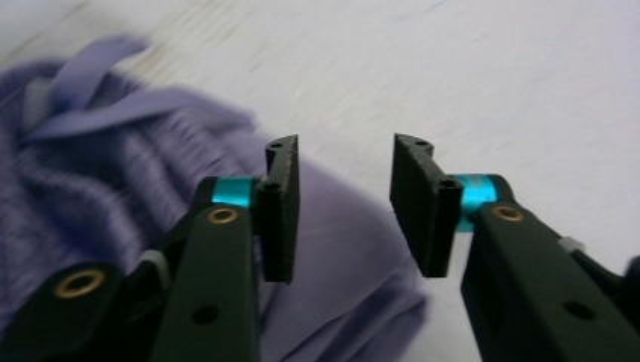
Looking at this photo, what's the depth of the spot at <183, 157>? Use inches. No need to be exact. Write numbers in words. seven inches
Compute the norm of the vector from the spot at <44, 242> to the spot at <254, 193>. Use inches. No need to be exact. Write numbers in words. six inches
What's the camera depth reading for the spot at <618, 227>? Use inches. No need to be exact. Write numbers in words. five inches
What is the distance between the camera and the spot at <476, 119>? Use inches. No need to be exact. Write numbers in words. six inches
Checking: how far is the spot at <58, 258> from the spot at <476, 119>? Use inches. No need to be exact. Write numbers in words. nine inches
